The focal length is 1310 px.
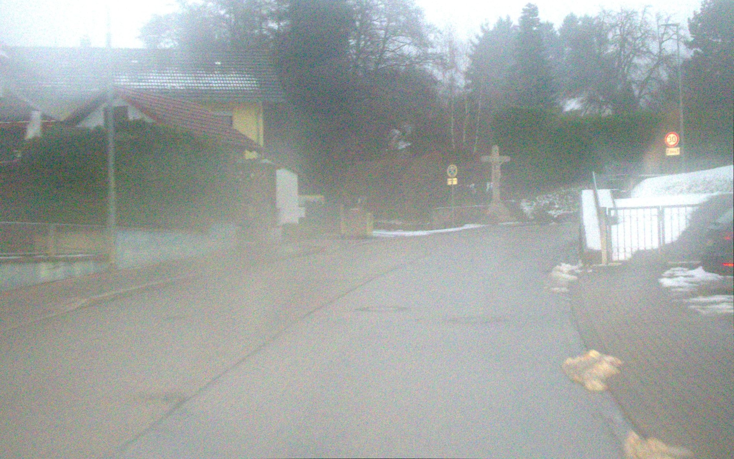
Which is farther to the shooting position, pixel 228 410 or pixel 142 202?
pixel 142 202

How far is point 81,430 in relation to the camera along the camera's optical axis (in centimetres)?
861

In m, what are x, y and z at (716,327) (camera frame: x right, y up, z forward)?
(3.84, -1.12, 14.32)

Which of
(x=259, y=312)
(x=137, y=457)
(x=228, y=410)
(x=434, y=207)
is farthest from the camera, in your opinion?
(x=434, y=207)

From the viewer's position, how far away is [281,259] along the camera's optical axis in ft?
101

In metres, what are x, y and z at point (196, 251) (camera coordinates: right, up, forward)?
(-3.90, -0.61, 30.49)

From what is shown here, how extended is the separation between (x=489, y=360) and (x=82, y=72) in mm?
54040

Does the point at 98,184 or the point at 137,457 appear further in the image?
the point at 98,184

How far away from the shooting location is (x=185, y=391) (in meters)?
10.6

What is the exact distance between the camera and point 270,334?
48.7 feet

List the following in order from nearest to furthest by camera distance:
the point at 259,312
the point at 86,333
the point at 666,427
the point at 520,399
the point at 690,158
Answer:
the point at 666,427
the point at 520,399
the point at 86,333
the point at 259,312
the point at 690,158

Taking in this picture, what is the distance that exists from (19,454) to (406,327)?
754cm

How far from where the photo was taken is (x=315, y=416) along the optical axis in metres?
9.22

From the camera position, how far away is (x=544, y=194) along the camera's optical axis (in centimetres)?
6580

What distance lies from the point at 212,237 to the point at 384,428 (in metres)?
23.7

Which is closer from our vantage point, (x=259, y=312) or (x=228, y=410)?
(x=228, y=410)

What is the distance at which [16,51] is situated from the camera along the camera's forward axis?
83.8ft

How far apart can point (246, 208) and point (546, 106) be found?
34.7m

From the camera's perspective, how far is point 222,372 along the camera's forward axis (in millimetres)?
11815

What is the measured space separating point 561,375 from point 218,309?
7.46 m

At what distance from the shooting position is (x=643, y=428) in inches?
351

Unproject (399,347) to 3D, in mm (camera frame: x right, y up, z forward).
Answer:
(354, -1244, 13382)

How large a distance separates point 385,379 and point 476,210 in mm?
52608
